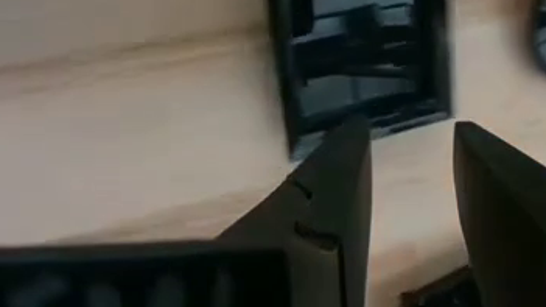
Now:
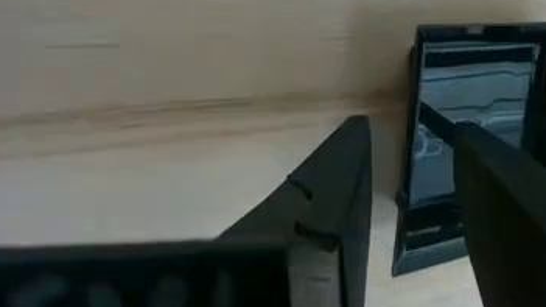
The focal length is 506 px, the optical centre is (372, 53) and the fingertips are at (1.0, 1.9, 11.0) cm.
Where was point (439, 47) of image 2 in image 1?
out of view
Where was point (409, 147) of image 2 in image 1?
[284, 71]
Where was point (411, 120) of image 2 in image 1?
[280, 50]
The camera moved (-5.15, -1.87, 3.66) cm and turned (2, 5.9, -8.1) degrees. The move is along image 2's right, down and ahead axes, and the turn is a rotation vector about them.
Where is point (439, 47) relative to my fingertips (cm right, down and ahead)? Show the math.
Same point in image 1: out of view, so can't triangulate
Depth ≈ 11.0 cm
Right of the camera = (x - centre x) × depth / focal length = (439 - 372) × 11.0 / 506 = 1.5 cm
Down from the camera = (y - centre y) × depth / focal length = (47 - 53) × 11.0 / 506 = -0.1 cm
Offset = (right, down, depth) - fingertips = (1.5, -0.1, 11.0) - (1.0, 1.9, 11.0) = (0.5, -2.0, 0.0) cm
Between the fingers? no
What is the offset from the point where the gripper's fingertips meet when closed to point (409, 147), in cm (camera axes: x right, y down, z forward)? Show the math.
Same point in image 1: (284, 71)
Lens distortion: small
Without the rotation = (284, 71) rotated by (-2, -5.9, 8.1) degrees = (226, 73)
Parallax in x = 226 - 409 = -183 px
Pixels from centre = 226 - 372 = -146 px
Depth = (focal length × move right - pixels from centre × move ahead) / parallax = (506 × (-5.15) - (-146) × 3.66) / (-183) = (-2605.9 - (-534.36)) / (-183) = -2071.54 / (-183) = 11.3 cm
Right of the camera = (x - centre x) × depth / focal length = (409 - 372) × 11.3 / 506 = 0.8 cm
Down from the camera = (y - centre y) × depth / focal length = (147 - 53) × 11.3 / 506 = 2.1 cm
Offset = (right, down, depth) - fingertips = (0.8, 2.1, 11.3) - (1.0, 1.9, 11.0) = (-0.2, 0.2, 0.3) cm
Between the fingers? yes
